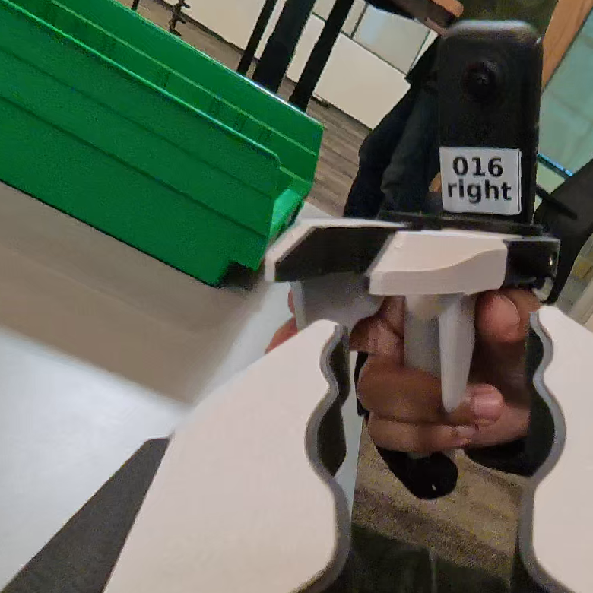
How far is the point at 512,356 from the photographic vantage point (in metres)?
0.24

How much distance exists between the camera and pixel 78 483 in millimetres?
248

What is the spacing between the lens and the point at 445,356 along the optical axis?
186 mm

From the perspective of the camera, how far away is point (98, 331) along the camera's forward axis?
0.34 metres

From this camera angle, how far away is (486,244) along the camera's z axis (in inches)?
7.16

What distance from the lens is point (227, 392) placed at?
0.11 meters

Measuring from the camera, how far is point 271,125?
1.930 feet

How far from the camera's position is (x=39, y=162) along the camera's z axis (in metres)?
0.43
